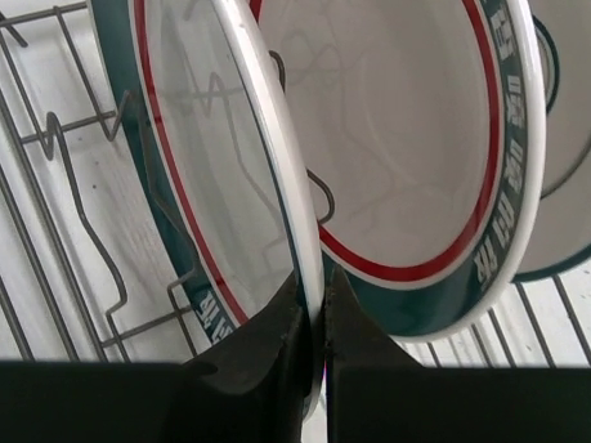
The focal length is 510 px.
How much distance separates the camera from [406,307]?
20.4 centimetres

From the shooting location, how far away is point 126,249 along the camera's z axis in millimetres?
287

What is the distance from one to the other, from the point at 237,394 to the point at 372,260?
0.584 feet

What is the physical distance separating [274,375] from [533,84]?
0.095 meters

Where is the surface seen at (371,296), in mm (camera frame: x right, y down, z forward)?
(35, 34, 226)

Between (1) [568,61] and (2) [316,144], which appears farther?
(2) [316,144]

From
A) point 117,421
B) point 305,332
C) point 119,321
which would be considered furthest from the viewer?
point 119,321

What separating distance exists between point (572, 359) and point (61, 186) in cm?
34.1

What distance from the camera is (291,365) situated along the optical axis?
0.316ft

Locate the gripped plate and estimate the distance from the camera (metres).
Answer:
(205, 137), 0.205 metres

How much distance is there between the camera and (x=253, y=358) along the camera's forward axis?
8.2cm

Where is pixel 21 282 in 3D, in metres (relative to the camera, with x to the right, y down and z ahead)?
(-0.143, 0.032, 0.275)

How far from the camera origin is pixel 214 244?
9.03 inches

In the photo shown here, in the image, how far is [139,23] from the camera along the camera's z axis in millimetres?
207

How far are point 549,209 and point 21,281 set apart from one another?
263 mm

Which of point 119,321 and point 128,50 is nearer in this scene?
point 128,50

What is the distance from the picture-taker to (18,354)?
0.887 feet

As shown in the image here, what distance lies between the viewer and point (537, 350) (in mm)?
327
